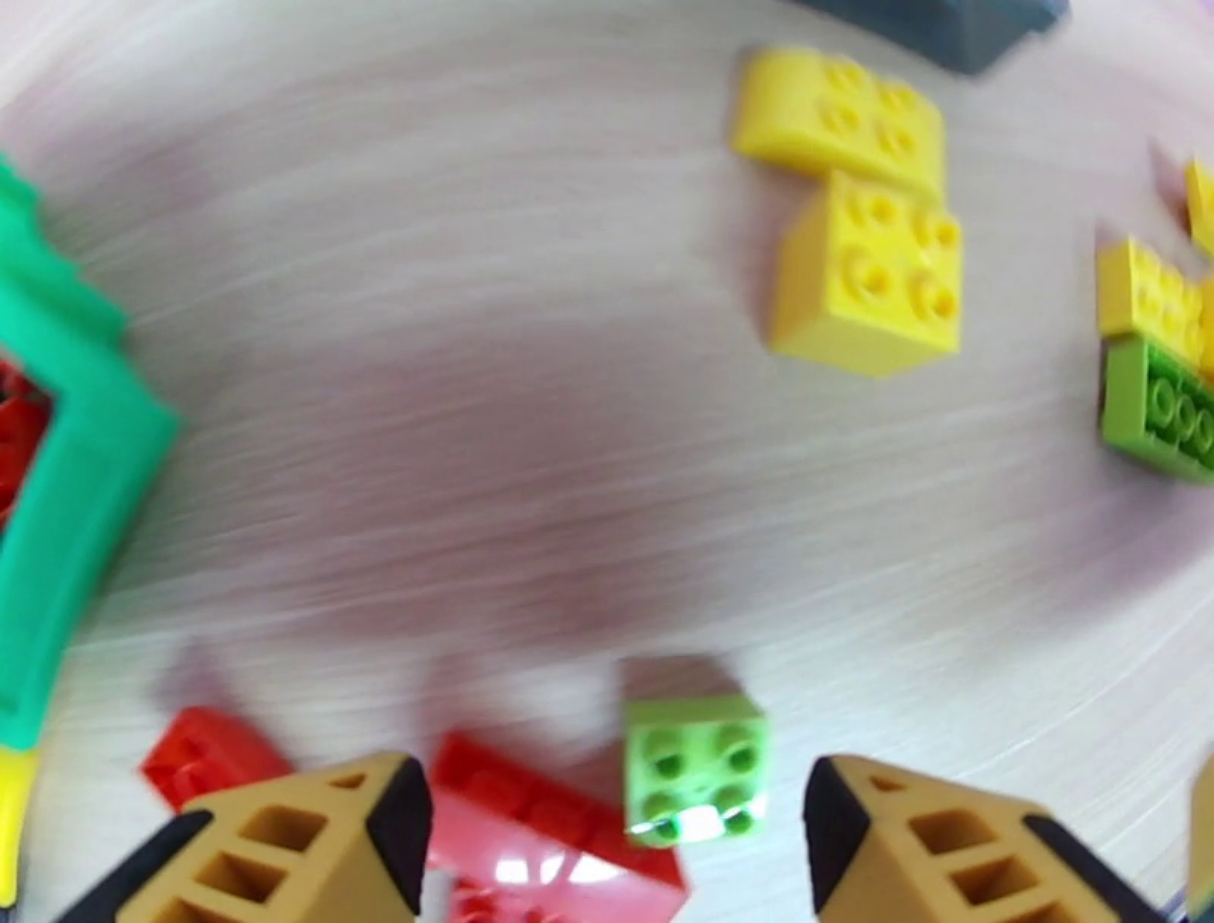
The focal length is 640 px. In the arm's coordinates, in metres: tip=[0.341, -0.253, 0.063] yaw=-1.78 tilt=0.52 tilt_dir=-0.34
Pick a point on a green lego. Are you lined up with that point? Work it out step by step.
Green lego: at (692, 752)
Where the gripper would land: (602, 685)
Error right in the picture ≈ 0.018 m
Error up in the picture ≈ -0.011 m
Picture right, in the arm's axes = (cos(yaw), sin(yaw)) = (cos(-1.78), sin(-1.78)) = (-0.208, -0.978)
Picture up, in the arm's axes = (-sin(yaw), cos(yaw)) = (0.978, -0.208)
Move = error right * picture right + error up * picture up = 0.018 * (-0.208, -0.978) + (-0.011) * (0.978, -0.208) = (-0.015, -0.015) m
Goal = tip + move = (0.341, -0.253) + (-0.015, -0.015) = (0.326, -0.268) m
Distance to move = sqrt((-0.015)^2 + (-0.015)^2) = 0.021 m
Lined up (within 0.02 m)? 0.021 >= 0.02, so no
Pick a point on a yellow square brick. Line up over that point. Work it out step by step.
Yellow square brick: at (870, 257)
Where the gripper would land: (602, 685)
Error right in the picture ≈ 0.048 m
Error up in the picture ≈ 0.090 m
Picture right, in the arm's axes = (cos(yaw), sin(yaw)) = (cos(-1.78), sin(-1.78)) = (-0.208, -0.978)
Picture up, in the arm's axes = (-sin(yaw), cos(yaw)) = (0.978, -0.208)
Move = error right * picture right + error up * picture up = 0.048 * (-0.208, -0.978) + 0.090 * (0.978, -0.208) = (0.078, -0.066) m
Goal = tip + move = (0.341, -0.253) + (0.078, -0.066) = (0.419, -0.319) m
Distance to move = sqrt(0.078^2 + (-0.066)^2) = 0.102 m
Lined up before moving (within 0.02 m)? 0.102 >= 0.02, so no
